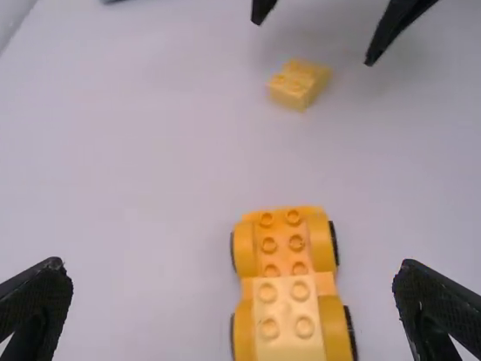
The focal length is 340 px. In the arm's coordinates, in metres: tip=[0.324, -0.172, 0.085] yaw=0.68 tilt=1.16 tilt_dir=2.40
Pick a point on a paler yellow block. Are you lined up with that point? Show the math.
Paler yellow block: pixel (287, 322)
Where the gripper would land if it went straight down: (288, 336)
Offset right in the picture: about 0.001 m
Offset up in the picture: about 0.006 m
Picture right, in the arm's axes = (cos(yaw), sin(yaw)) = (cos(0.68), sin(0.68)) = (0.778, 0.629)
Picture up, in the arm's axes = (-sin(yaw), cos(yaw)) = (-0.629, 0.778)
Move = offset right * picture right + offset up * picture up = 0.001 * (0.778, 0.629) + 0.006 * (-0.629, 0.778) = (-0.003, 0.005) m
Target = tip + move = (0.324, -0.172) + (-0.003, 0.005) = (0.321, -0.167) m
Distance to move = sqrt((-0.003)^2 + 0.005^2) = 0.006 m
Lined up (within 0.02 m)? 0.006 < 0.02, so yes
